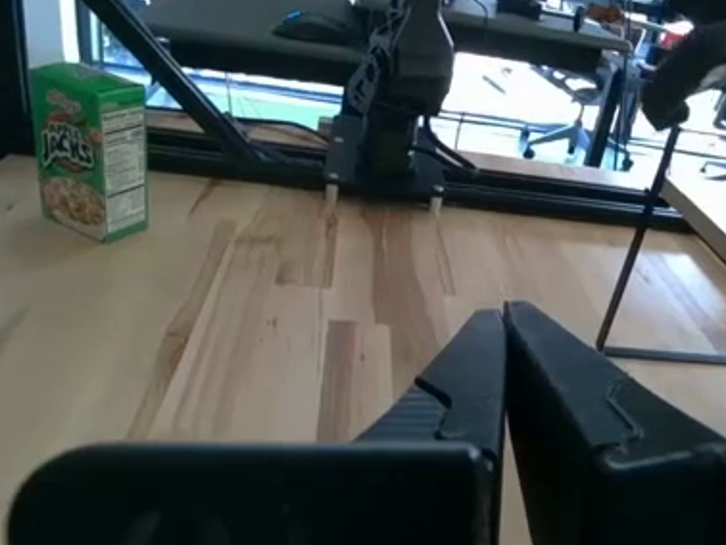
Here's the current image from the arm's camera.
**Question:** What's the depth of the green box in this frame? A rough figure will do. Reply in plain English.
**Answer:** The camera's distance to the green box comes out to 454 millimeters.

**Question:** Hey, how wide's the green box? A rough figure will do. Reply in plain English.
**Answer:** The green box is roughly 88 millimeters across.

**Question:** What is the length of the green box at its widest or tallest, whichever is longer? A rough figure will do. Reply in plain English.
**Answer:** The true length of the green box, not its pixel size, is 131 millimeters.

